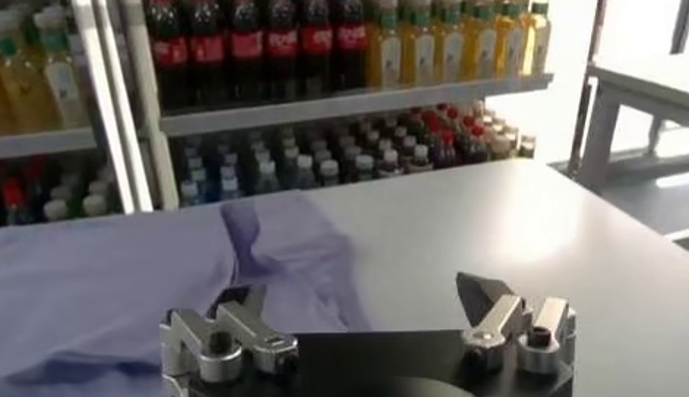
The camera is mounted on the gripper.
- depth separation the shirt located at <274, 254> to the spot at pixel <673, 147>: 71.1 inches
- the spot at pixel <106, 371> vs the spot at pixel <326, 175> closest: the spot at pixel <106, 371>
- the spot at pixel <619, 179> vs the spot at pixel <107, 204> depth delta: 46.5 inches
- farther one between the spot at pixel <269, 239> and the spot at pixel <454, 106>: the spot at pixel <454, 106>
